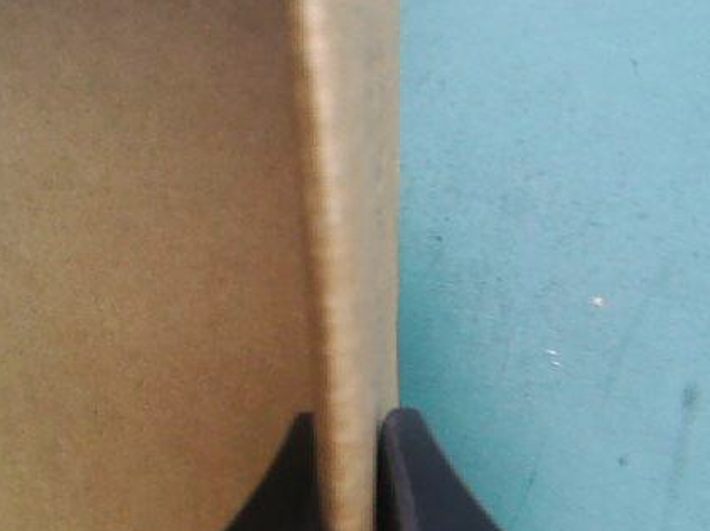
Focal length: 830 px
### Find the distance between point (x=580, y=142) and point (x=626, y=122).
A: 7.7 cm
B: 1.1 cm
C: 2.1 cm
D: 4.0 cm
C

### How far is point (x=685, y=54) from point (x=75, y=292)?
A: 50.2 cm
B: 9.9 cm
C: 17.0 cm
D: 29.2 cm
D

### Distance from camera: which is greater, point (x=685, y=54) or point (x=343, y=437)?
A: point (x=343, y=437)
B: point (x=685, y=54)
B

### Out of point (x=75, y=292) and point (x=580, y=142), which one is the farther away?
A: point (x=75, y=292)
B: point (x=580, y=142)
B

### What distance separates point (x=434, y=12) from the camera?
A: 81.2 cm
B: 171.1 cm
C: 18.3 cm
D: 38.5 cm
D

